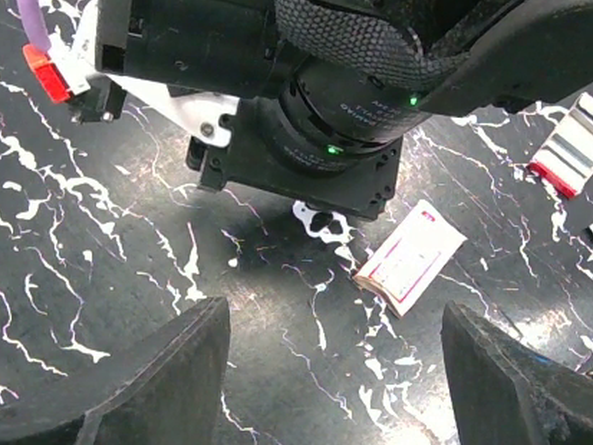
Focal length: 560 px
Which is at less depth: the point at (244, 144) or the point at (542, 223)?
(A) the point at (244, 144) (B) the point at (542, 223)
A
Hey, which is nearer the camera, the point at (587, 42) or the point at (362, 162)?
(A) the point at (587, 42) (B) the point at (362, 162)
A
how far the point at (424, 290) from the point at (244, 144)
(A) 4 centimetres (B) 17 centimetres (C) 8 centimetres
B
